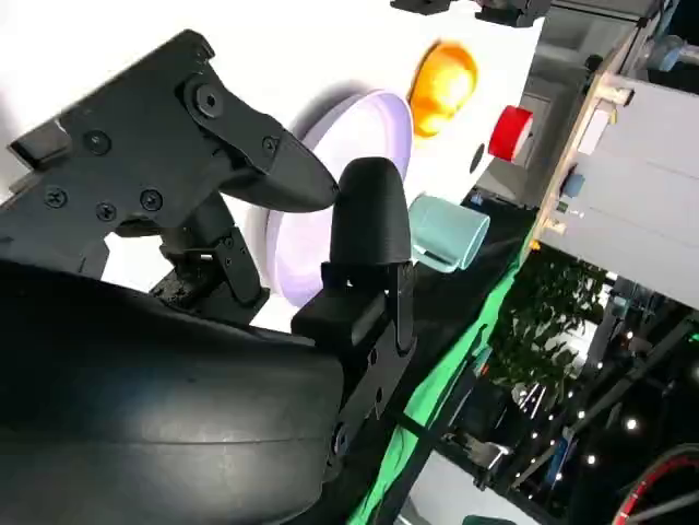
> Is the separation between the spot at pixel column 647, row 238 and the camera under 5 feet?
no
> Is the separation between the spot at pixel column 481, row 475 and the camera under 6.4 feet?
yes
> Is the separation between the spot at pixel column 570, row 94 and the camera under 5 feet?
no
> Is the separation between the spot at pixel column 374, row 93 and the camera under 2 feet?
yes
